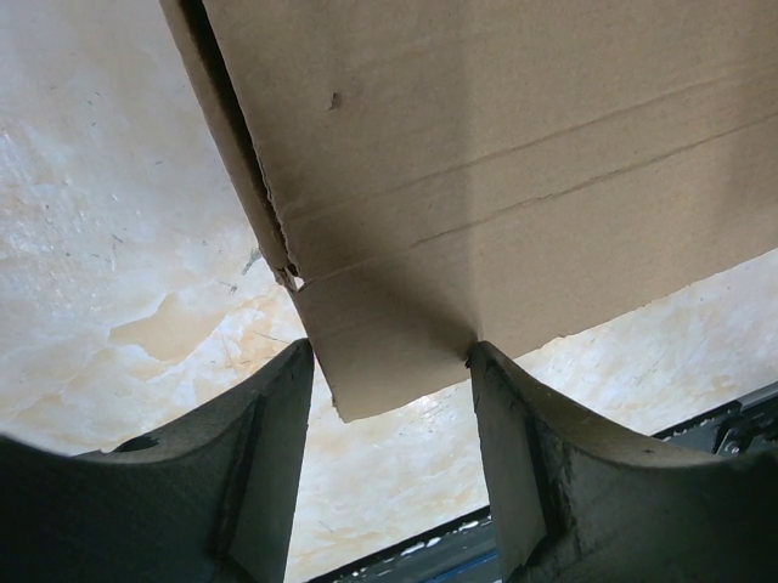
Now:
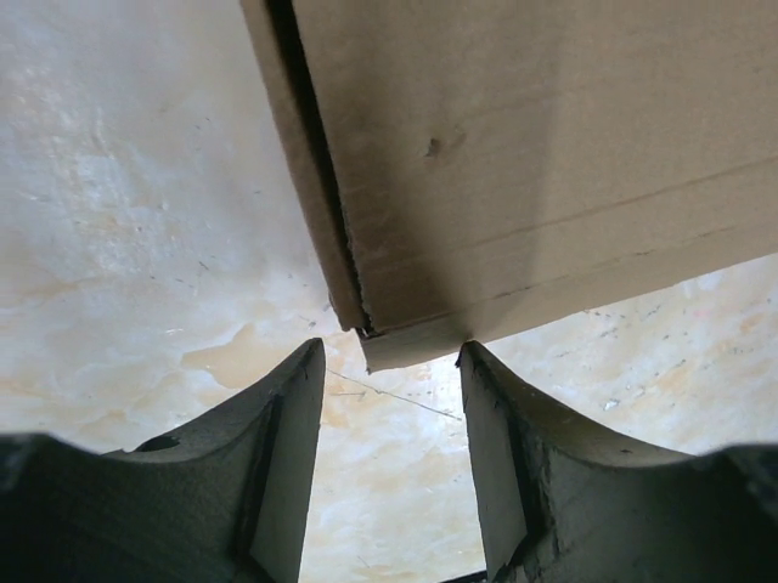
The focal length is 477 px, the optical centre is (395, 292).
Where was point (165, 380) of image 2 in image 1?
[97, 358]
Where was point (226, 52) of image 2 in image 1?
[106, 28]
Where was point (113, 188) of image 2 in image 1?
[13, 168]
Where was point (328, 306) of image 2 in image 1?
[247, 268]
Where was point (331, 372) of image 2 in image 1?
[260, 335]
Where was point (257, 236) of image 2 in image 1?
[165, 205]
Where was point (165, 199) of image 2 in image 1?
[69, 175]
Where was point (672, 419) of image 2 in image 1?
[596, 355]
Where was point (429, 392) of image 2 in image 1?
hidden
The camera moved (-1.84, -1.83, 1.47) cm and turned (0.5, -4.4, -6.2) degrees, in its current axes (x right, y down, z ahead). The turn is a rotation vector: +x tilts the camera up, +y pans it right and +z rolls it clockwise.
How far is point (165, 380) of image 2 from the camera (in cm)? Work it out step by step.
In image 1: (97, 358)
Lens distortion: small
Corrected for the turn = (97, 358) rotated by (-0.5, 4.4, 6.2) degrees = (140, 330)
Disparity in y = 330 − 380 = -50 px
Pixels from centre = 330 − 292 = 38 px
Depth = (focal length × move down − pixels from centre × move ahead) / disparity = (477 × (-1.83) − 38 × 1.47) / (-50) = (-872.91 − 55.86) / (-50) = -928.77 / (-50) = 18.6 cm
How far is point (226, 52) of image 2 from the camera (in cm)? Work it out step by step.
In image 1: (106, 28)
Lens distortion: small
Corrected for the turn = (106, 28) rotated by (-0.5, 4.4, 6.2) degrees = (183, 17)
Disparity in x = 183 − 226 = -43 px
Pixels from centre = 183 − 395 = -212 px
Depth = (focal length × move right − pixels from centre × move ahead) / disparity = (477 × (-1.84) − (-212) × 1.47) / (-43) = (-877.68 − (-311.64)) / (-43) = -566.04 / (-43) = 13.2 cm
